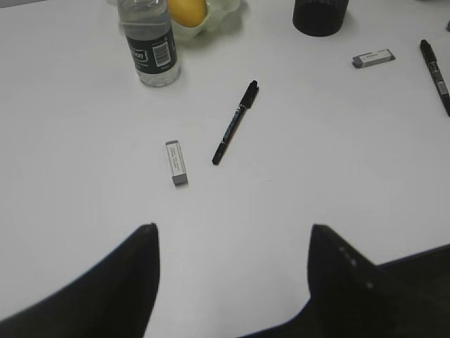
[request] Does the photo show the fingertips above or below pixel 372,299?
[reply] above
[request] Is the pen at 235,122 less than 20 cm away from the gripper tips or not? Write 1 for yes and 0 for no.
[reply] 0
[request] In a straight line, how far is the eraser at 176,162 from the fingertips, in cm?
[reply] 26.8 cm
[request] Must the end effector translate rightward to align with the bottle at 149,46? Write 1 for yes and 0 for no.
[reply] 0
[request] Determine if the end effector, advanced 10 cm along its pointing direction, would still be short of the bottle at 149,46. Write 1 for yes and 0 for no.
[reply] 1
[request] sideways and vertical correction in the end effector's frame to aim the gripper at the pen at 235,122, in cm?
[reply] right: 0.5 cm / down: 3.2 cm
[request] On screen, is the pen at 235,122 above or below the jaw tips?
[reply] above
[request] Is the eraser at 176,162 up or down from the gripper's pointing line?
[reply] down
